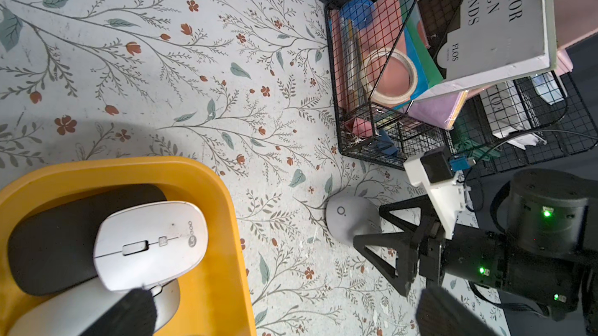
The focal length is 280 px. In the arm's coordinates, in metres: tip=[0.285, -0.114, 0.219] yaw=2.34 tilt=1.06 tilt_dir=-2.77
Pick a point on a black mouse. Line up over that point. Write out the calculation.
Black mouse: at (55, 238)
Spot straight below the gripper: (149, 295)
Offset right in the picture ≈ -0.077 m
Offset up in the picture ≈ 0.036 m
Picture right, in the arm's axes = (cos(yaw), sin(yaw)) = (cos(2.34), sin(2.34)) = (-0.696, 0.718)
Picture up, in the arm's axes = (-sin(yaw), cos(yaw)) = (-0.718, -0.696)
Move = offset right × picture right + offset up × picture up = -0.077 × (-0.696, 0.718) + 0.036 × (-0.718, -0.696) = (0.028, -0.080) m
Goal = tip + move = (0.285, -0.114) + (0.028, -0.080) = (0.313, -0.194) m
Length of the move = √(0.028² + (-0.080)²) = 0.085 m
Lined up to begin with (within 0.02 m)? 0.085 ≥ 0.02, so no
